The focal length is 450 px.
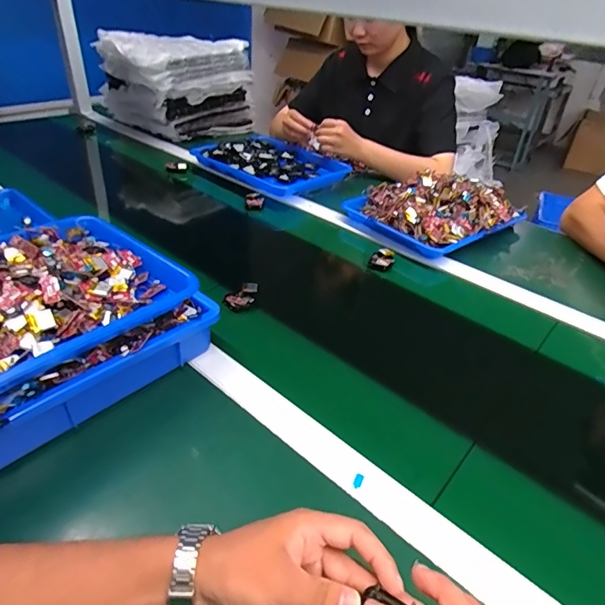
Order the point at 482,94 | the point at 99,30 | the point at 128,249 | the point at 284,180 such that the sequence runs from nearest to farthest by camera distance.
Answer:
the point at 128,249 < the point at 284,180 < the point at 99,30 < the point at 482,94

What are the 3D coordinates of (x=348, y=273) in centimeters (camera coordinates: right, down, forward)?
(13.9, -8.8, 136.2)

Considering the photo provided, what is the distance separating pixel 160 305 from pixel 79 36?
43.22 inches

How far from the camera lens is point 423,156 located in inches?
40.91

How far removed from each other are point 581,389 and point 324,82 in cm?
96.0

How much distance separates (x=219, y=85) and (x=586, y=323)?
100.0 cm

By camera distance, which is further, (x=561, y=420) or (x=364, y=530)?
(x=561, y=420)

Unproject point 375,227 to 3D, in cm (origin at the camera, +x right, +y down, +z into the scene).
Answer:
(13.5, -13.7, 82.2)

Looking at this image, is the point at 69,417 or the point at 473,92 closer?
the point at 69,417

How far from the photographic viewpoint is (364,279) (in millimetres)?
1347

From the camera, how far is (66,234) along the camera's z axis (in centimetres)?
55.1

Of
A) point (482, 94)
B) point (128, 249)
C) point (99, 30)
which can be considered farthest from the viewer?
point (482, 94)

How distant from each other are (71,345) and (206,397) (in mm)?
153

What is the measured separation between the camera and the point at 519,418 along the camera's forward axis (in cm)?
107.1

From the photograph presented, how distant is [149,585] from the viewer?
0.29m

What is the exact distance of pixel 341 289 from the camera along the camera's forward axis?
1.39 meters

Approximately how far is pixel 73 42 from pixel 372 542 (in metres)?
1.39

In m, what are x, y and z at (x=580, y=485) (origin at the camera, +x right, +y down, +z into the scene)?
(0.570, 0.376, 0.919)

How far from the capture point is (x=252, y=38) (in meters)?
2.12

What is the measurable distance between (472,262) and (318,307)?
26.34 inches

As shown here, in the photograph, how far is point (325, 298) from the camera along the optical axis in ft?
4.67

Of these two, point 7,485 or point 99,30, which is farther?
point 99,30

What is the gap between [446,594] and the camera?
0.27m
